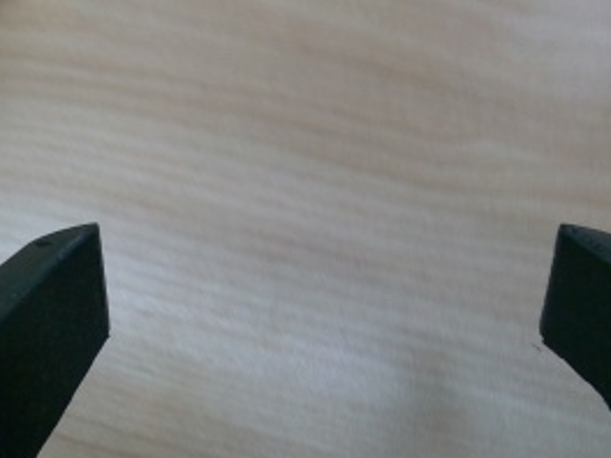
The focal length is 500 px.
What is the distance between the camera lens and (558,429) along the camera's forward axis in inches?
5.09

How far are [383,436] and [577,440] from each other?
0.158 feet

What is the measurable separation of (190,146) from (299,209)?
41 millimetres

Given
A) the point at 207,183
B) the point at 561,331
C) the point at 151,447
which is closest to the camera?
the point at 561,331

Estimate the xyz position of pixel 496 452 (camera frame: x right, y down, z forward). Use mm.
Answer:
(46, 54, 126)

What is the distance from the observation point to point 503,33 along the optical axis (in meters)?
0.18

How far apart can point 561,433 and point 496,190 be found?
0.07 m

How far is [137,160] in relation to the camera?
0.15 metres

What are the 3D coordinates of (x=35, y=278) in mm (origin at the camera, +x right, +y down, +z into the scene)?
(-39, 7, 70)

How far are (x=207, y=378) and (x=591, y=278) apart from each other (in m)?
0.09

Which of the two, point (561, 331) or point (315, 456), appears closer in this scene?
point (561, 331)

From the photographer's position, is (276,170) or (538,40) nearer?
(276,170)

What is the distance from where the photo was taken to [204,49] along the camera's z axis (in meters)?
0.17

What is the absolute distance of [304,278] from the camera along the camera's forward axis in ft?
0.46

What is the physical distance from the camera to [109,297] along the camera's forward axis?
13.7cm

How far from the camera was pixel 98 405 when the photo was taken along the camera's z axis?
4.93 inches

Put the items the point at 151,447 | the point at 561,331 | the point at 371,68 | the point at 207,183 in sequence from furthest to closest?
the point at 371,68
the point at 207,183
the point at 151,447
the point at 561,331

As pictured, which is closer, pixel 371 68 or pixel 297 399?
pixel 297 399

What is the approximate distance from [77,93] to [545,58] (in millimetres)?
161

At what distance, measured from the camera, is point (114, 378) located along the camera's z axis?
5.05 inches

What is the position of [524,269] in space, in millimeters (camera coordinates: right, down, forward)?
(62, 11, 146)

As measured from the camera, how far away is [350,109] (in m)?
0.17

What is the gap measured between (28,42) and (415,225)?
0.15m
